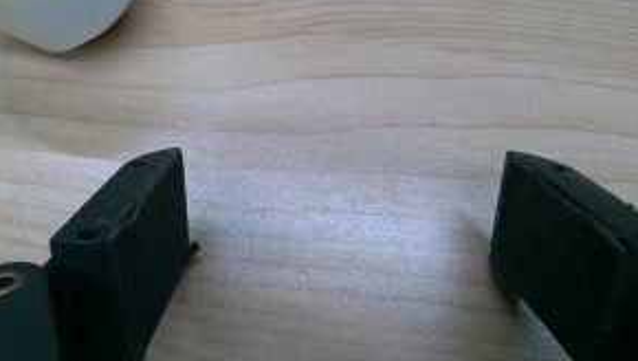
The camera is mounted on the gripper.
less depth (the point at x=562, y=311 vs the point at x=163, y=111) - The point at x=562, y=311
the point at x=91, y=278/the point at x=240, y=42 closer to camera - The point at x=91, y=278
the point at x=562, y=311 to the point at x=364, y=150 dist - 5.7 cm
